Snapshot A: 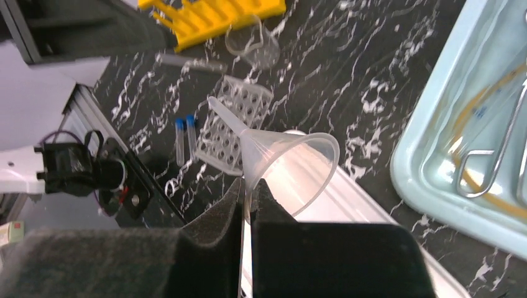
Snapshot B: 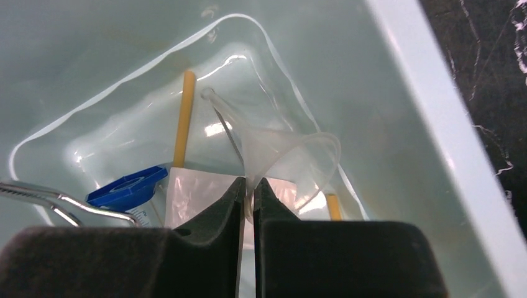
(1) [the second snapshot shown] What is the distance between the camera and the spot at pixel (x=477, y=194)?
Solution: 7.1 centimeters
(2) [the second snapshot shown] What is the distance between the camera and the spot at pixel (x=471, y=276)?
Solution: 8.9 centimeters
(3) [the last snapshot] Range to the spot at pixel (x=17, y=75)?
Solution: 19.8 centimeters
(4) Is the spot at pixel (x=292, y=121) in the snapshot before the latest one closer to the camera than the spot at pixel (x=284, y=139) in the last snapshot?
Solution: no
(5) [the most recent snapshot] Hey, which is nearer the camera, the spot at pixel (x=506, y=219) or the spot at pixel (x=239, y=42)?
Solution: the spot at pixel (x=506, y=219)
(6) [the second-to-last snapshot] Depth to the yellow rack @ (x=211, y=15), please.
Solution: 47.1 centimeters
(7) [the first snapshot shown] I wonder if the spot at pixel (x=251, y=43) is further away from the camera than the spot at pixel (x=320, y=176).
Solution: yes
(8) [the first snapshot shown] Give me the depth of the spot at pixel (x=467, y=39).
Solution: 17.0 centimeters
